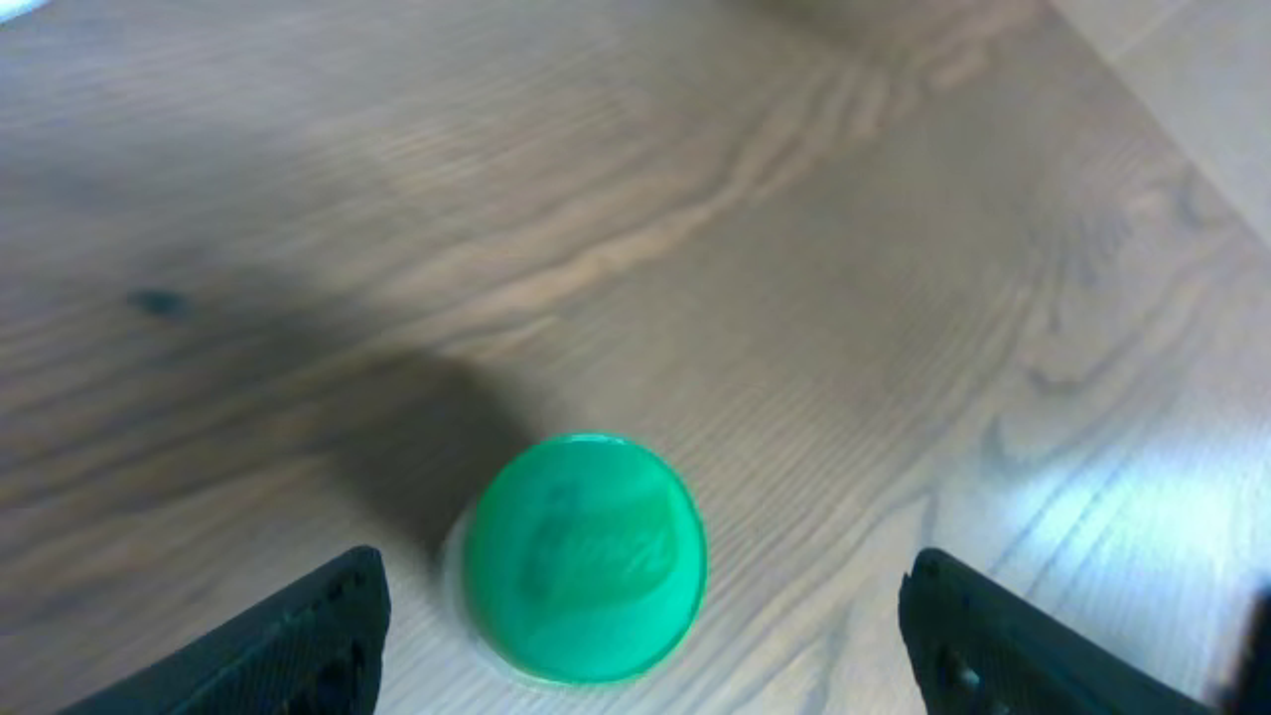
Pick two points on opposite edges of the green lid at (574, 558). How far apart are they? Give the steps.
Physical span ~ 6.5 cm
Edges: (463, 558), (706, 558)
Span in pixels = 706 - 463 = 243 px
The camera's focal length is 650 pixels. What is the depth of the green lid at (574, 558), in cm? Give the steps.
Depth = focal length * physical span / span in pixels = 650 * 6.5 / 243 = 17.4 cm
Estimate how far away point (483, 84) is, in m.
0.32
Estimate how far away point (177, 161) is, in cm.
24.9
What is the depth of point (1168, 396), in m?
0.44
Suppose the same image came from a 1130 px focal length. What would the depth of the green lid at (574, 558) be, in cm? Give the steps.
Depth = focal length * physical span / span in pixels = 1130 * 6.5 / 243 = 30.2 cm
